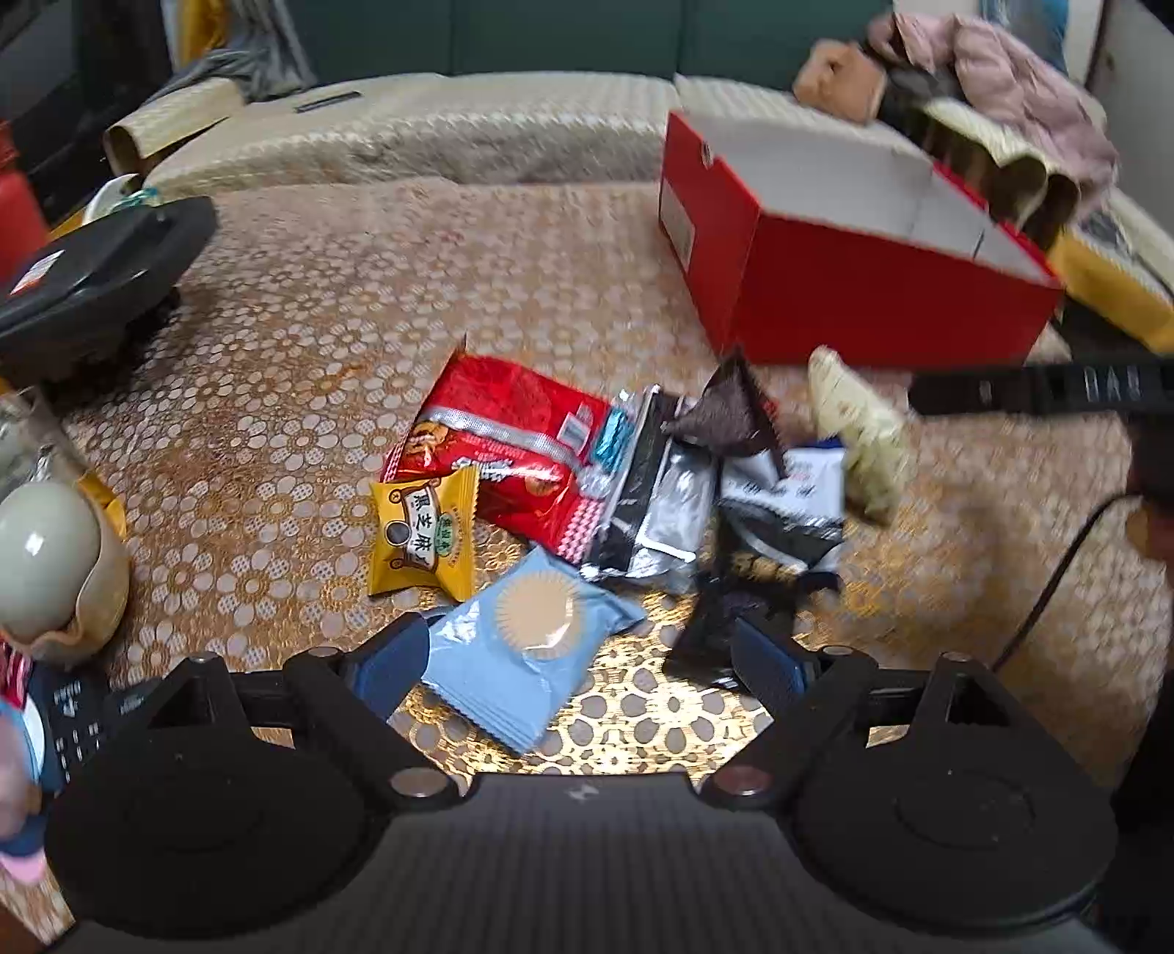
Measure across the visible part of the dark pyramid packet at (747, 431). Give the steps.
Actual span ≈ 5.0 cm
Opposite edges: (703, 392), (785, 466)
Span in the image = √((785 - 703)² + (466 - 392)²) = 110 px
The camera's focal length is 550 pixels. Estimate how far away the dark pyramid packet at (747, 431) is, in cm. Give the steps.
Distance = focal length · actual span / span in the image = 550 · 5.0 / 110 = 25.0 cm
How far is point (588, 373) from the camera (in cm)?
31.8
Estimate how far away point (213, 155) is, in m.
0.844
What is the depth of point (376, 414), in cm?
29.4
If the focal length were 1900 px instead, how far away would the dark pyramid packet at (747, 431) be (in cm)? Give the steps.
Distance = focal length · actual span / span in the image = 1900 · 5.0 / 110 = 86.4 cm
